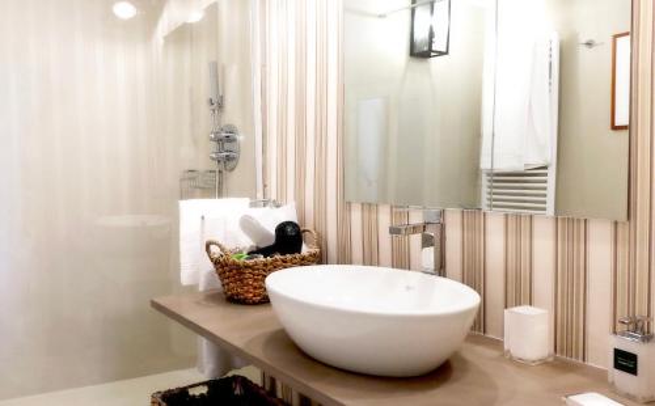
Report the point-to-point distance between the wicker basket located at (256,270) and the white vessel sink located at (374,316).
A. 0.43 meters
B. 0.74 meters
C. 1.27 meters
B
